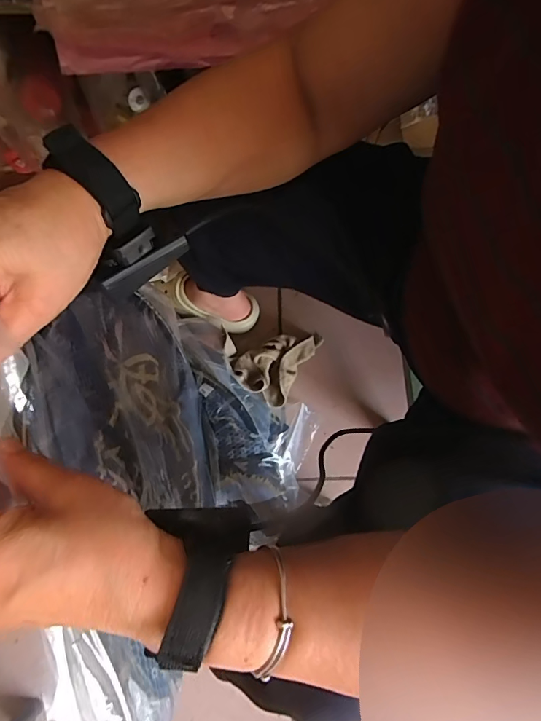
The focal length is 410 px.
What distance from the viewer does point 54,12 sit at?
454 mm

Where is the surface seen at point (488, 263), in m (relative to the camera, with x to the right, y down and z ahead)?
(0.137, -0.061, 0.257)

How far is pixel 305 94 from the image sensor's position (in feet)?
0.934

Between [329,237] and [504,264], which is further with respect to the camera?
[329,237]

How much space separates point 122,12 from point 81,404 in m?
0.432

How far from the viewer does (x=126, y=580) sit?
194 mm

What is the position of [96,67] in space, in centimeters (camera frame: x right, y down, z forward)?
(-21.3, -35.9, 50.1)

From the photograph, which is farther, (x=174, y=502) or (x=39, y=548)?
(x=174, y=502)

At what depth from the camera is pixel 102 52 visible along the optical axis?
0.488 meters

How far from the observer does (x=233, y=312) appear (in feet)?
2.561

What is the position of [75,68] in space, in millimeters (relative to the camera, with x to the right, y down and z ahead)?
(-237, -356, 498)

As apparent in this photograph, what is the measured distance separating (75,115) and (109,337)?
0.519 meters

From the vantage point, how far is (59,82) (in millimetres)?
676

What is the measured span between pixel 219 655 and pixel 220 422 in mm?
492

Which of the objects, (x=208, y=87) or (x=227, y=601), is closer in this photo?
(x=227, y=601)

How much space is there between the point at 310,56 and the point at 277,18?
0.269m

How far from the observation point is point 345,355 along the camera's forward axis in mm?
831

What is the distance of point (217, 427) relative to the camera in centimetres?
68.5

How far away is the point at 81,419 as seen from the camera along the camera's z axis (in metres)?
0.363

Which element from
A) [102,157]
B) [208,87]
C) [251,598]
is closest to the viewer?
[251,598]

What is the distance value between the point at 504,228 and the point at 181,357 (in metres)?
0.513

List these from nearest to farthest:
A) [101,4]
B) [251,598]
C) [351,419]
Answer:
[251,598] → [101,4] → [351,419]

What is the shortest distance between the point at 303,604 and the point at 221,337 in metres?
0.568
